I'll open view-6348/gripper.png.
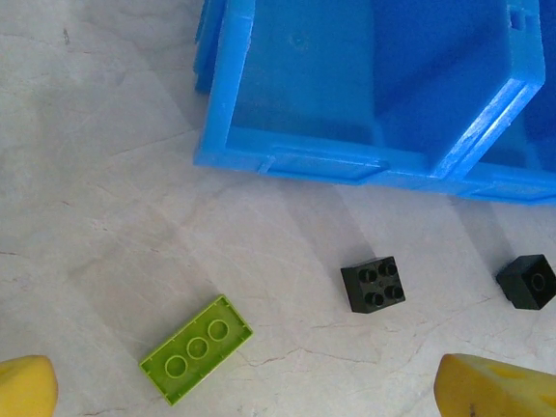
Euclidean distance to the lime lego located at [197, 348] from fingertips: 14.0 cm
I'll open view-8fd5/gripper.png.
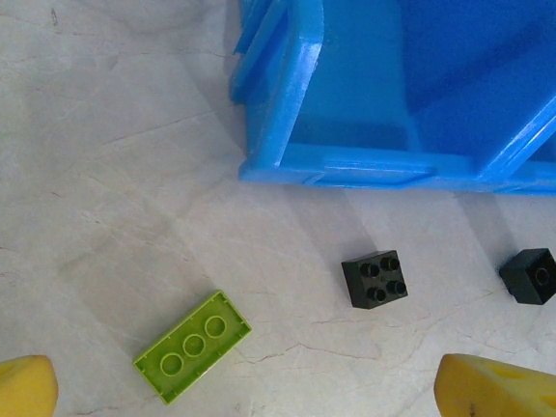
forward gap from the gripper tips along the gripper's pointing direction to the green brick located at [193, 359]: 9.5 cm
